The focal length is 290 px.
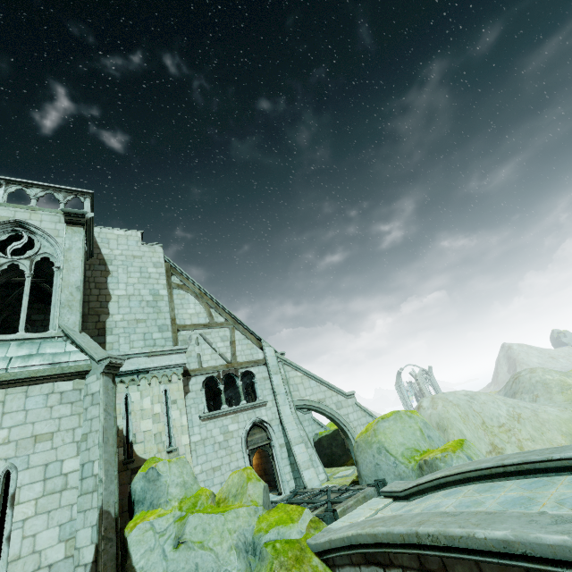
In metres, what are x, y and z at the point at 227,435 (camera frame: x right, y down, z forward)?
(-2.68, 6.85, 13.09)

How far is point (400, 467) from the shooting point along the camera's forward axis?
975cm

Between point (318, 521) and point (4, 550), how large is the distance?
270 inches

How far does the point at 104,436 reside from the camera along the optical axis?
7.47 m

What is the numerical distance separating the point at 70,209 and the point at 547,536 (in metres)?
14.4

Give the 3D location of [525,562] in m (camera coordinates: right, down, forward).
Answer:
(2.78, 3.21, 3.32)

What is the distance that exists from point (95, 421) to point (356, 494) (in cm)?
820

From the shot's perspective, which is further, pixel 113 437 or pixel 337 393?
pixel 337 393

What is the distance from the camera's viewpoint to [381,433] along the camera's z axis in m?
10.8

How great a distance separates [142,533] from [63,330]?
6088 millimetres

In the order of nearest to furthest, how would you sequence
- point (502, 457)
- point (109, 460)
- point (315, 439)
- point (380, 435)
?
point (502, 457) < point (109, 460) < point (380, 435) < point (315, 439)

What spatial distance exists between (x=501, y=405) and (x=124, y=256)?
151ft

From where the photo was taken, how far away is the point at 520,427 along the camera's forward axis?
113 feet

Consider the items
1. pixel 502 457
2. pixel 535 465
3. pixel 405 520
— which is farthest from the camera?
pixel 502 457

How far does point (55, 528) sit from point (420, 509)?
8225mm

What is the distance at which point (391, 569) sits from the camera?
4.90 meters

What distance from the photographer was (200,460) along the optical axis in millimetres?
12078

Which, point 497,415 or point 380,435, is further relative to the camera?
point 497,415

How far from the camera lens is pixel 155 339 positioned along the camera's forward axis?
13133 millimetres

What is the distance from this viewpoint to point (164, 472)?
820cm

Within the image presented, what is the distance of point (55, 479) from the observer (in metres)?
6.85

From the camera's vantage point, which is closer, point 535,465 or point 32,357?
point 535,465

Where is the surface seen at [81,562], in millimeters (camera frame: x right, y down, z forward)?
(-4496, 6090, 6297)
